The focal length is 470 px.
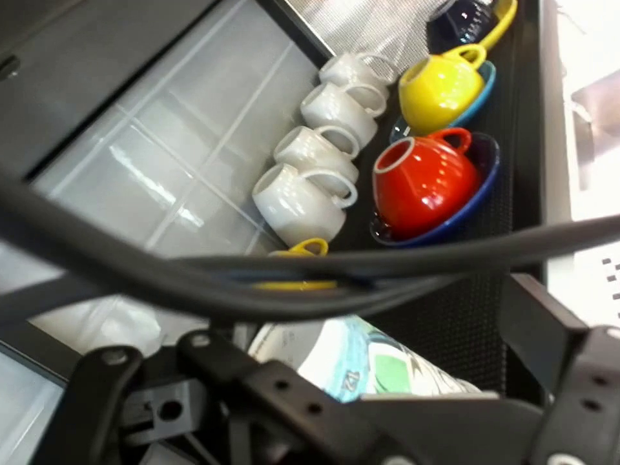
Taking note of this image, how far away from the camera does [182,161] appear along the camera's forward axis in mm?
571

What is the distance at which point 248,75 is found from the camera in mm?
710

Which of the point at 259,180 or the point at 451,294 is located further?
the point at 259,180

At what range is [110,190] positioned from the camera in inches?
19.38

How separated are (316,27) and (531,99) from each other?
18.72 inches

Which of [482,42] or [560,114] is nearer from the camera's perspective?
[560,114]

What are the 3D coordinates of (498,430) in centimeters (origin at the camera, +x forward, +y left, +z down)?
(8.9, -3.5, 3.6)

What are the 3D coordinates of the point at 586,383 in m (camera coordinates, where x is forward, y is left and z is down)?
(0.093, -0.053, 0.029)

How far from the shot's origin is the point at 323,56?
32.62 inches

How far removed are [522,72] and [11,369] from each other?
560mm

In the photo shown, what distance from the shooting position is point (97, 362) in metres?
0.102

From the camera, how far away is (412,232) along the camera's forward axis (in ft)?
1.387

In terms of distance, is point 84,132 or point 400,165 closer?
point 400,165

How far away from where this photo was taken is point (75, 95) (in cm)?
40.7

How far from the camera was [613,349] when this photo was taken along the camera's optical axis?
0.367ft

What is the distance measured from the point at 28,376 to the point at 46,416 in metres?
0.037

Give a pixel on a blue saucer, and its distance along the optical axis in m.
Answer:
[470,205], 0.382 m

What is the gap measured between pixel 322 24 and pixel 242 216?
43.0 cm

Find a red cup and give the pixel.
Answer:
(425, 183)
